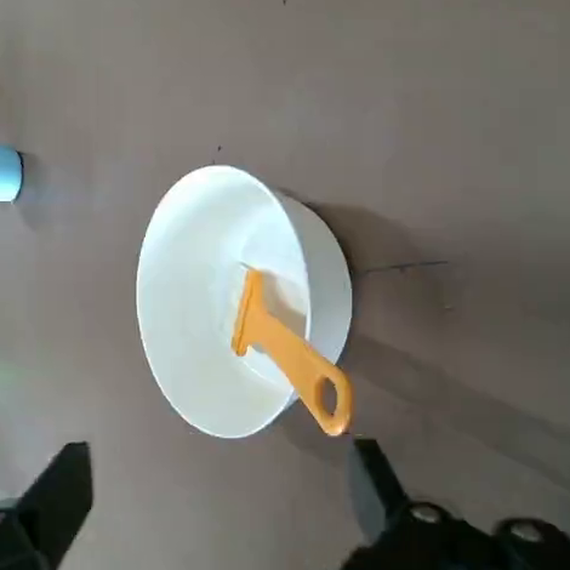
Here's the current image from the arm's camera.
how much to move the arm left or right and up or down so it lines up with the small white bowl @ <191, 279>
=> Left 24 millimetres, up 44 millimetres.
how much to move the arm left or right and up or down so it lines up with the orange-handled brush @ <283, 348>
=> Right 20 millimetres, up 26 millimetres.
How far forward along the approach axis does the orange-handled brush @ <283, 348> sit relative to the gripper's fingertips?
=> Around 26 millimetres.
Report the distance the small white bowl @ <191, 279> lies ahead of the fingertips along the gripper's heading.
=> Around 104 millimetres.
